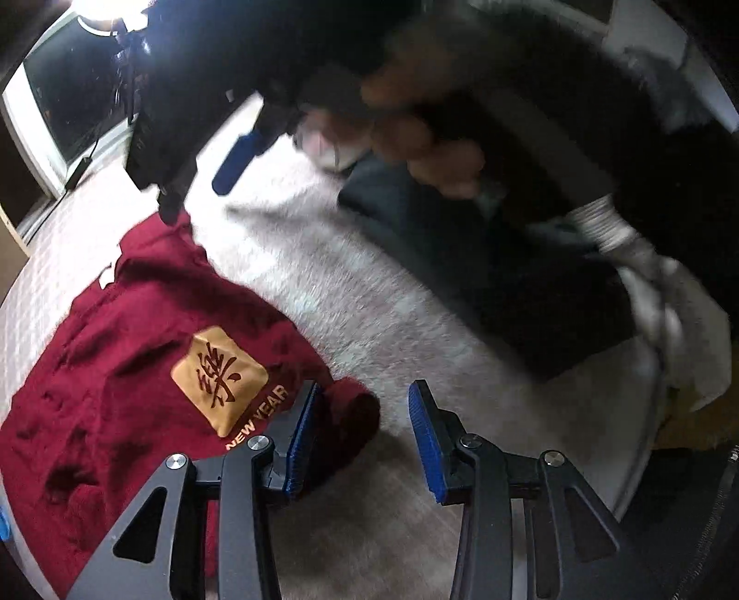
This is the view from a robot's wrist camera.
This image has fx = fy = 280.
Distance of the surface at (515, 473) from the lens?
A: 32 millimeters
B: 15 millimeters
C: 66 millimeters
C

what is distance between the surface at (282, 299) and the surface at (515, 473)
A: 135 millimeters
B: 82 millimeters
A

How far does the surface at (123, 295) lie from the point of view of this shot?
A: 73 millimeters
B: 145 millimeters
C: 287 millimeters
B

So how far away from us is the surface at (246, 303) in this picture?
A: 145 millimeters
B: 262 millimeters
A

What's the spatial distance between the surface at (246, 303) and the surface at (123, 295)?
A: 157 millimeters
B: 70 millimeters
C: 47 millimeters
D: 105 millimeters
D

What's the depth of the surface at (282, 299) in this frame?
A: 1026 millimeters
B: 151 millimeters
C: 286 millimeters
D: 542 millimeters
B

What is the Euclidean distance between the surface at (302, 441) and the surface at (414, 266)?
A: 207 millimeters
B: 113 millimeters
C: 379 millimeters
B

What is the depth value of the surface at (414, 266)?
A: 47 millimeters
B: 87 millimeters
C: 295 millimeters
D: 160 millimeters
D

